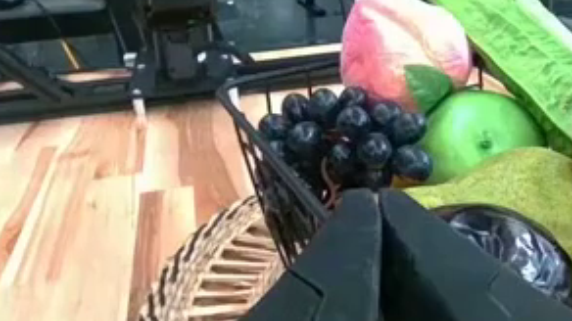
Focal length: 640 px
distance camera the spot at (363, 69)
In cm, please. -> 33.7
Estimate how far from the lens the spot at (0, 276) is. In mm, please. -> 441
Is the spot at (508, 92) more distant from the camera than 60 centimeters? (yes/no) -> no
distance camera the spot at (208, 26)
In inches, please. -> 29.0
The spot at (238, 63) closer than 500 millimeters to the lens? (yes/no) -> no
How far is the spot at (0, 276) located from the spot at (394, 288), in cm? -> 41.3
